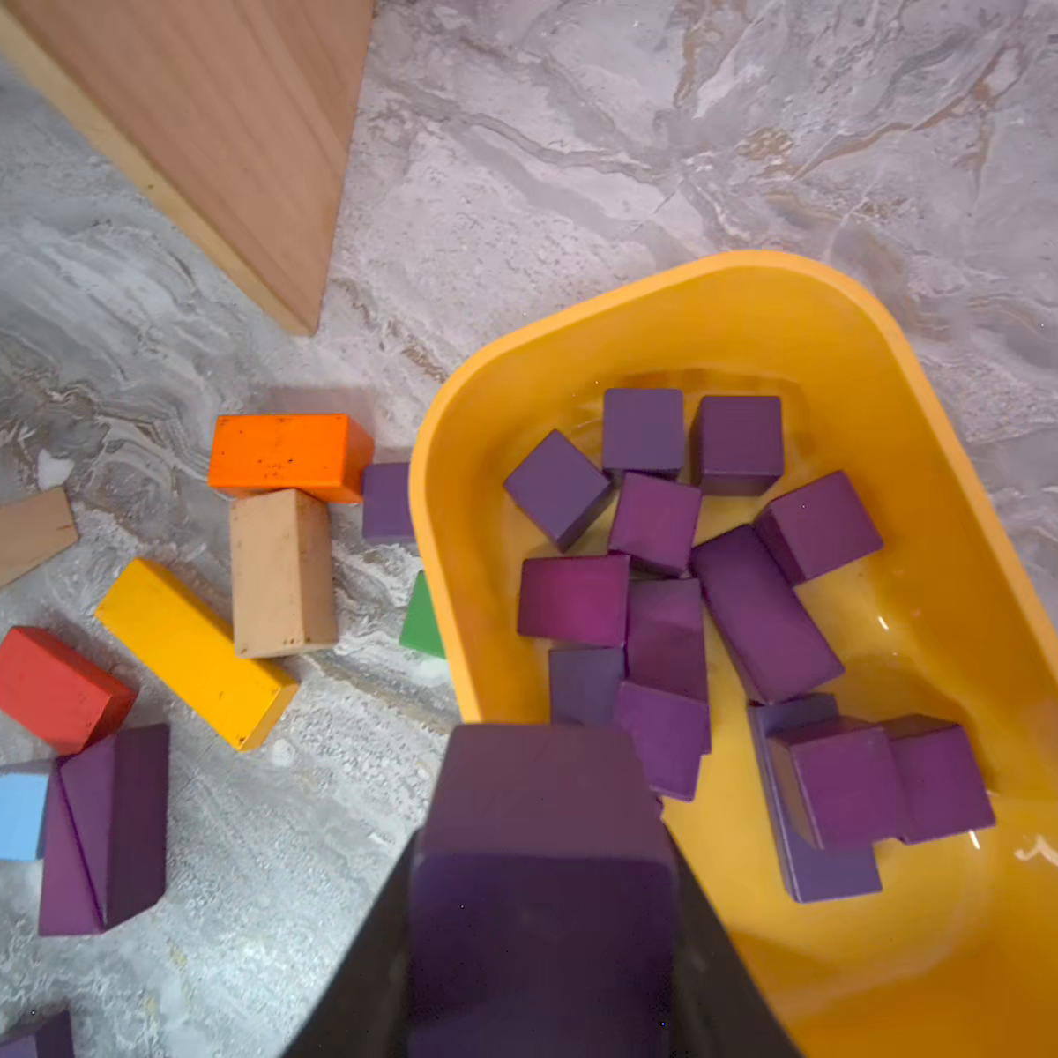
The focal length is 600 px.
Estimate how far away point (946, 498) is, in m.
0.18
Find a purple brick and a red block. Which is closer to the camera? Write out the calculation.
Purple brick: pixel (778, 648), depth ≈ 21.1 cm
Red block: pixel (44, 685), depth ≈ 25.3 cm
Comparison: 21.1 < 25.3
Answer: purple brick
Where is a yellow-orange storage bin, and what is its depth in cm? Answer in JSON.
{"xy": [1019, 942], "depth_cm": 18.9}
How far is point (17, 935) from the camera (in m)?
0.25
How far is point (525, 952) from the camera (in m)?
0.07
